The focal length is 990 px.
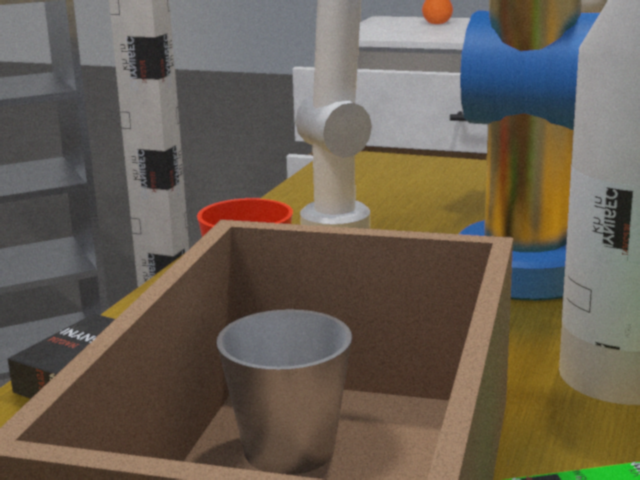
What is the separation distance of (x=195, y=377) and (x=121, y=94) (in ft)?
5.315

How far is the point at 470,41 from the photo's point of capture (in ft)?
2.629

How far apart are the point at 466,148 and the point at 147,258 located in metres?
0.936

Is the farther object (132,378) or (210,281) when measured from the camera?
(210,281)

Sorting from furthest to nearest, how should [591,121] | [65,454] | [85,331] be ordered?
[85,331] > [591,121] > [65,454]

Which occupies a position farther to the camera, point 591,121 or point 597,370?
point 597,370

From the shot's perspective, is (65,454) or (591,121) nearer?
(65,454)

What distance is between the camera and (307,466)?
0.600 m

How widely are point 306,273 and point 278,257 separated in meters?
0.022

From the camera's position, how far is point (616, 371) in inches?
26.25

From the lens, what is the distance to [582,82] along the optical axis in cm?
63.3

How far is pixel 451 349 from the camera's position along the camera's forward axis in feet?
2.179

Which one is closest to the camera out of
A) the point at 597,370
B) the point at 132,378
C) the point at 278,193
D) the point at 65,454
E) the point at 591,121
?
the point at 65,454

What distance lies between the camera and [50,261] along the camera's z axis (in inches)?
87.64

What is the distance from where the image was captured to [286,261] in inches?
26.50

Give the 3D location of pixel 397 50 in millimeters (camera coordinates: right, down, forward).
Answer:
(168, -411, 2148)

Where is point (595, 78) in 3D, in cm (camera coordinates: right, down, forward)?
(17.2, -10.1, 61.8)

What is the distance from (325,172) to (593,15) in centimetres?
28.4

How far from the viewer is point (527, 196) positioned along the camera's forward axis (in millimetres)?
829

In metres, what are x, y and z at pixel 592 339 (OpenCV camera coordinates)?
(0.184, 0.067, 0.670)

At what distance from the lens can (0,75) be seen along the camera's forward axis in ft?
18.184

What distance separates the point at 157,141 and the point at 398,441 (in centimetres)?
162.1

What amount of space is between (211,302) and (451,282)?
0.516ft
